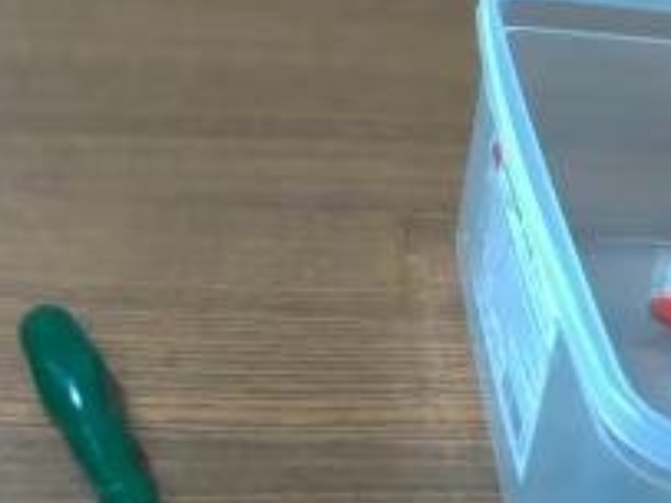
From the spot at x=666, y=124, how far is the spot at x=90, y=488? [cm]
21.3cm
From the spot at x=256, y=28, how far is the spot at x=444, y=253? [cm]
15.5cm
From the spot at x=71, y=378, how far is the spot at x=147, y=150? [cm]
12.1cm
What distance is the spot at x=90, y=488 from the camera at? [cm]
28.8cm
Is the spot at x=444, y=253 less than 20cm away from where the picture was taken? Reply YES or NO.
NO
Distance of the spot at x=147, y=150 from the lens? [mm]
395mm
